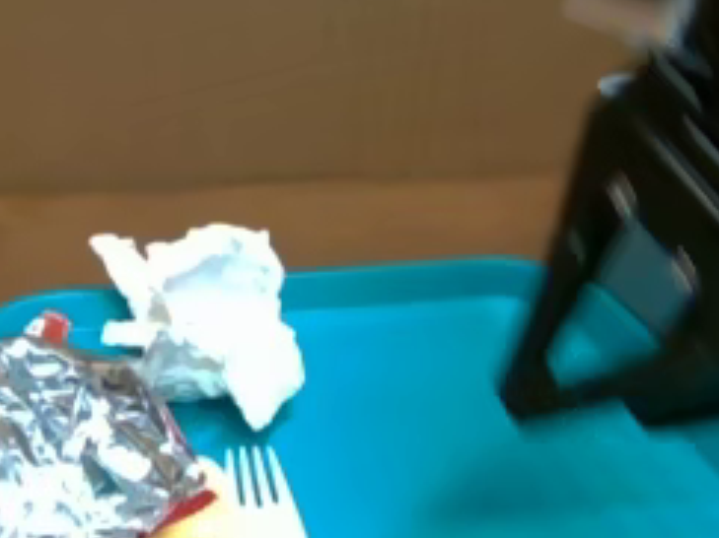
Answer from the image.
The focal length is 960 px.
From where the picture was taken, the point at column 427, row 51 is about 0.615 m away.
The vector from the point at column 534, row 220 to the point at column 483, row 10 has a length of 0.129 m.
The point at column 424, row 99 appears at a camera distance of 0.629 m.
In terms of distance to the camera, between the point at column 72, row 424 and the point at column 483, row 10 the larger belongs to the point at column 483, row 10.
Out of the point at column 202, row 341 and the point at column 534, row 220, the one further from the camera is the point at column 534, row 220.
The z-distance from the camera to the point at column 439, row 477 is 0.375 m.
